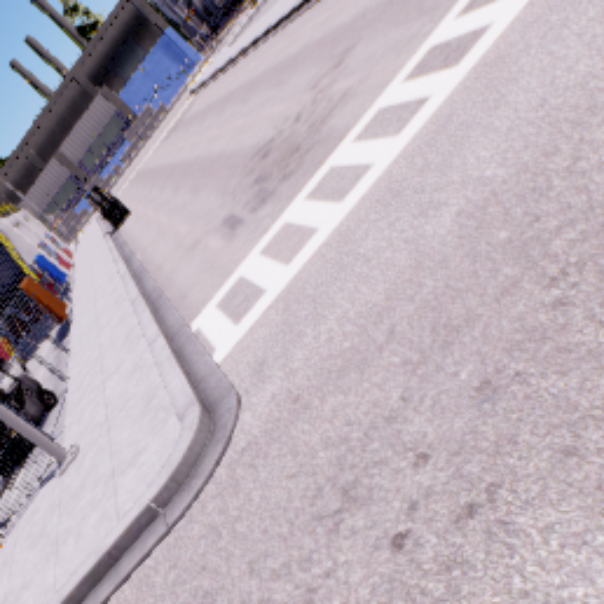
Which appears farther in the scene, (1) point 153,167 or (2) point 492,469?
(1) point 153,167

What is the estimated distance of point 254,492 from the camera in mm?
6762

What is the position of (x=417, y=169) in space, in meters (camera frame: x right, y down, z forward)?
(1.18, -1.36, 9.54)

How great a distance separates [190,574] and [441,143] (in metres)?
5.63

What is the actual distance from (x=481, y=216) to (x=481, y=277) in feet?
3.21

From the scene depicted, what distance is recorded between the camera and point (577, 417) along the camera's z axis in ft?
15.0

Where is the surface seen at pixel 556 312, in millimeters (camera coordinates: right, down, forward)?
(1572, 140, 5471)

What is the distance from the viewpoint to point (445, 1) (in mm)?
14210

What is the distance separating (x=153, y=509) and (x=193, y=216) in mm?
14005

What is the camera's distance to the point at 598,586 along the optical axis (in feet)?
11.8

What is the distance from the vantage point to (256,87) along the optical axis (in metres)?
28.8

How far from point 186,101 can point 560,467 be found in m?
63.2

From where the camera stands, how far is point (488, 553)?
4204 mm

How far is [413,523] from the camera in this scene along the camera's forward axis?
484cm

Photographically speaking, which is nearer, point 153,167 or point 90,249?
point 90,249

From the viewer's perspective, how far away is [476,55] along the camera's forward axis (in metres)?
10.8

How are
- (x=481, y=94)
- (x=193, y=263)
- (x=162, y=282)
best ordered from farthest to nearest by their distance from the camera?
(x=162, y=282)
(x=193, y=263)
(x=481, y=94)

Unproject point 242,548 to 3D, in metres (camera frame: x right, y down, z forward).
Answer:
(-0.49, 2.09, 6.16)

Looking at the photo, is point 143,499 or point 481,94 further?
point 481,94

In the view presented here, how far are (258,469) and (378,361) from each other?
1456 mm

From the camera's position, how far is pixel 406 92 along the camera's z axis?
40.3ft

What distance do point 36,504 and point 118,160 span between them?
74878 millimetres

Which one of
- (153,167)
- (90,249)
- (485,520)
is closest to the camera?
(485,520)
